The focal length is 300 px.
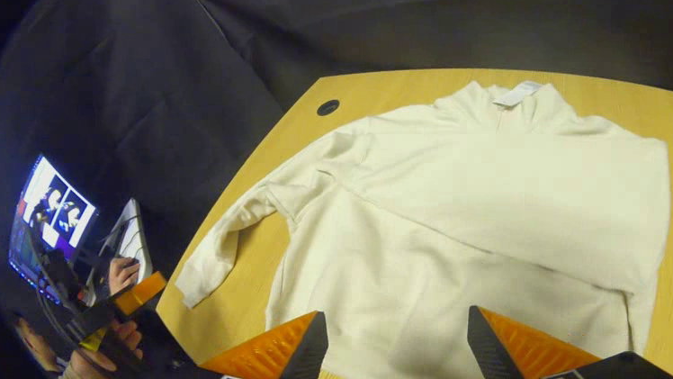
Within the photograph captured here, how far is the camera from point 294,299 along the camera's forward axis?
35.0cm

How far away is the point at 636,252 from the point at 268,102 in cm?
102.5

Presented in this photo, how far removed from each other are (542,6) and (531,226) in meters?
0.400

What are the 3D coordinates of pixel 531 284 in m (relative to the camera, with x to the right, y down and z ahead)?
(0.178, 0.103, 0.212)

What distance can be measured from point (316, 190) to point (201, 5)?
0.771 metres

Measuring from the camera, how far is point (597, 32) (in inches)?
9.80

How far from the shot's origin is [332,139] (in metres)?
0.486

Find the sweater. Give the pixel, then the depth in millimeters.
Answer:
[486,221], 285 millimeters

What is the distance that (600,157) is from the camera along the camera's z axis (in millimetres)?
245

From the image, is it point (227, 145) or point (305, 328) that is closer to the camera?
point (305, 328)

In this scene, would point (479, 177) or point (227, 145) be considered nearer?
point (479, 177)

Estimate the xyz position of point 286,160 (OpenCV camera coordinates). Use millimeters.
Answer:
(-103, -66, 583)

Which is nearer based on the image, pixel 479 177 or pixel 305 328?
pixel 305 328

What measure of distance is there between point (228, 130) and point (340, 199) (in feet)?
2.362

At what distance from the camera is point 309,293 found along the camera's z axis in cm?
34.2

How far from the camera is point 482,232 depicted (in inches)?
10.95

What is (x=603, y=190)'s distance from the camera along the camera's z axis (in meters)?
0.221

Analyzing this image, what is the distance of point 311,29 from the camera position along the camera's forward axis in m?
0.623
